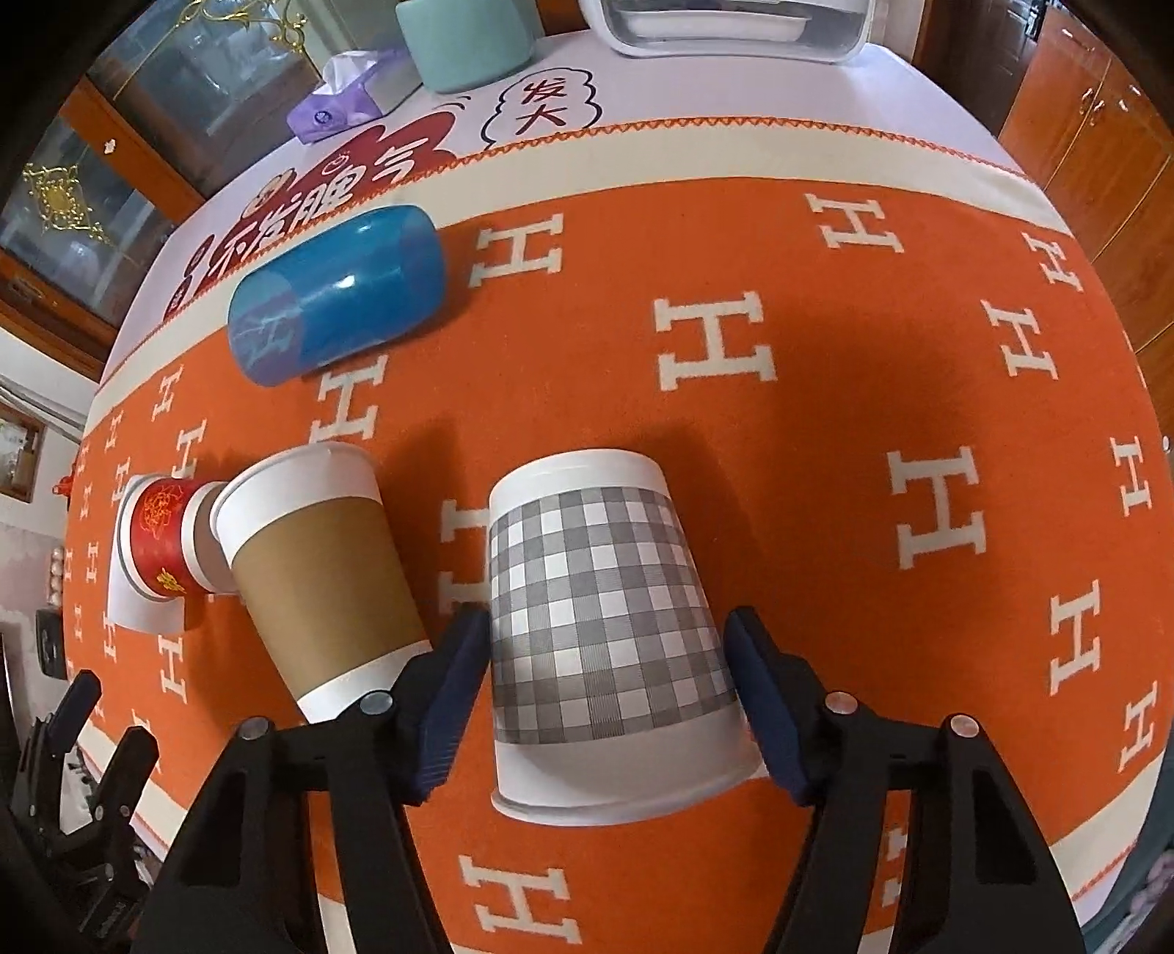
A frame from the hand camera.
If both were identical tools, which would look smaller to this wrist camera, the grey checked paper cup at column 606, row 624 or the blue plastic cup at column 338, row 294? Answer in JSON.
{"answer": "the blue plastic cup"}
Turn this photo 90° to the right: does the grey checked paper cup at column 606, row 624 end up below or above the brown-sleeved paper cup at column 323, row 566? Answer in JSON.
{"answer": "below"}
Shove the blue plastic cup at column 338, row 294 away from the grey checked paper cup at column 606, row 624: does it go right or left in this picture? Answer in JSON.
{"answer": "left"}
